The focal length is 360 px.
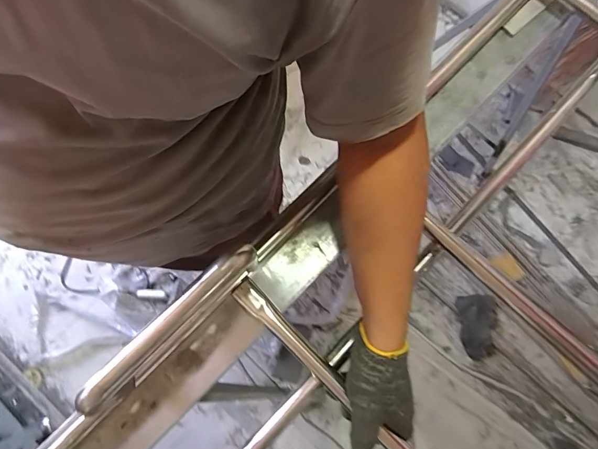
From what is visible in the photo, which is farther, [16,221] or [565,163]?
[565,163]

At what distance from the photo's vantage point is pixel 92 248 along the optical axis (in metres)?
0.369

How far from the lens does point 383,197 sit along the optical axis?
0.382 m

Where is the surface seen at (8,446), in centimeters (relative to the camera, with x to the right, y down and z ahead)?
(-88.6, 67.9, 103.9)

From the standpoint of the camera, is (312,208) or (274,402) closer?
(312,208)

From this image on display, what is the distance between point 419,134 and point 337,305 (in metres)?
1.095

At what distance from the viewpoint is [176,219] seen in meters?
0.384

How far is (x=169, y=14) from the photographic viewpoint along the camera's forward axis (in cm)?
18.1

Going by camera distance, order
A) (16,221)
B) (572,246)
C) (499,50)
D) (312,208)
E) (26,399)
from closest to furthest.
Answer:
(16,221) → (312,208) → (499,50) → (26,399) → (572,246)

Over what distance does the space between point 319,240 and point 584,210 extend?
1.562m

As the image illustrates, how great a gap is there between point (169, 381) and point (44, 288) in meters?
1.198

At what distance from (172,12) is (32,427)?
1585mm

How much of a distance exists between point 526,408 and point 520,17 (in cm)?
134.3

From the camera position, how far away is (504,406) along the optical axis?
135.0 cm

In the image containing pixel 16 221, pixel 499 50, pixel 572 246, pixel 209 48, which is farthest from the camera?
pixel 572 246

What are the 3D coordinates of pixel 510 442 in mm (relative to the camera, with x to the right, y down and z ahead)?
(762, 790, 1319)

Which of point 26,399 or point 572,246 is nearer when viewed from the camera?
point 26,399

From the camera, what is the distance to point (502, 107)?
166.2cm

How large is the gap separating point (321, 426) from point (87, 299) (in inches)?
39.28

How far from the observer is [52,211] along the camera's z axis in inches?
11.83

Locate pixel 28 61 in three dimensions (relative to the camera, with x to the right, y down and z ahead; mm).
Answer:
(-157, -94, 206)

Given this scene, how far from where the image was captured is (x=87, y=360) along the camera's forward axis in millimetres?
1277

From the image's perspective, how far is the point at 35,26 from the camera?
18.8 centimetres
